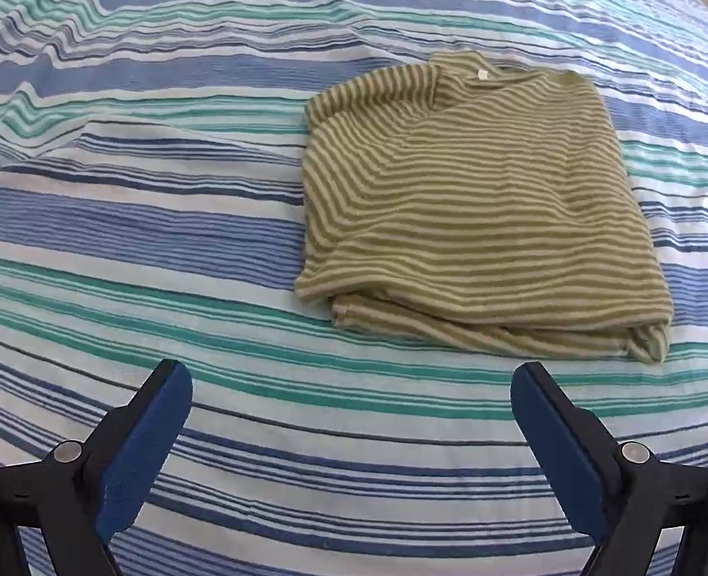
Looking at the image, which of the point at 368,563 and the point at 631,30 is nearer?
the point at 368,563

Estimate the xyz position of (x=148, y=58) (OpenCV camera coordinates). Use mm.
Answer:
(-236, -256, 374)

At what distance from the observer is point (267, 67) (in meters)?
0.366

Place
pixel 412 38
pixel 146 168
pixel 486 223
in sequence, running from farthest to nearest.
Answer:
1. pixel 412 38
2. pixel 146 168
3. pixel 486 223

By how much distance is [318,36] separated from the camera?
39.6 centimetres

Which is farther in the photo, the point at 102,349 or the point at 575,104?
the point at 575,104

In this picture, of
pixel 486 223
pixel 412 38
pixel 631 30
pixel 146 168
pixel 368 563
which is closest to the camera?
pixel 368 563

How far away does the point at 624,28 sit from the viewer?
1.496 ft

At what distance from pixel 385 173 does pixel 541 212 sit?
112mm

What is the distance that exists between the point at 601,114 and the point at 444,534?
34.9 centimetres

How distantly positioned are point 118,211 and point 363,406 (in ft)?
0.752

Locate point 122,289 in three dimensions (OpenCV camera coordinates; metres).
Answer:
(-0.155, 0.004, 0.246)

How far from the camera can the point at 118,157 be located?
0.300 m

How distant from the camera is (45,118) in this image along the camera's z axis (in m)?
0.319

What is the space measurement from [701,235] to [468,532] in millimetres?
316

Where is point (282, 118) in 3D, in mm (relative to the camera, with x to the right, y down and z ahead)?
(-62, -144, 329)

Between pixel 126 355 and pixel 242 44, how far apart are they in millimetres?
351

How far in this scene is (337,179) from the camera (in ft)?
0.910

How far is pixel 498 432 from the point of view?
21.0 centimetres

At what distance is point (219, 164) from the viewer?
0.300 meters

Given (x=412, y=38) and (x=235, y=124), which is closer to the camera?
(x=235, y=124)

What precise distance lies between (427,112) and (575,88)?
154 mm

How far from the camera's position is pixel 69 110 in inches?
13.00
